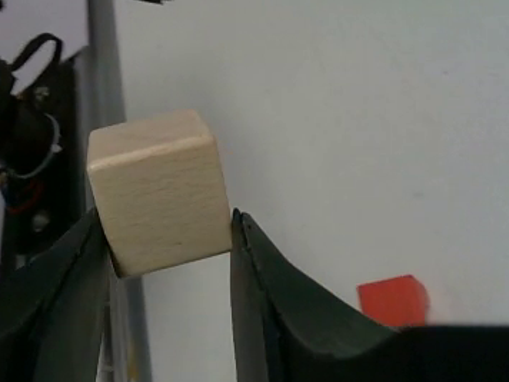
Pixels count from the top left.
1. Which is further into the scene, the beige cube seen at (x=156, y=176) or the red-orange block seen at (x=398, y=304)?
the red-orange block
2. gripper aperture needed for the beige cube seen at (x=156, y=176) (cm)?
2.9 cm
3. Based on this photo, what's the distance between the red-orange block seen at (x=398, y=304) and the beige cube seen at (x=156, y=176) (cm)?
20.0 cm
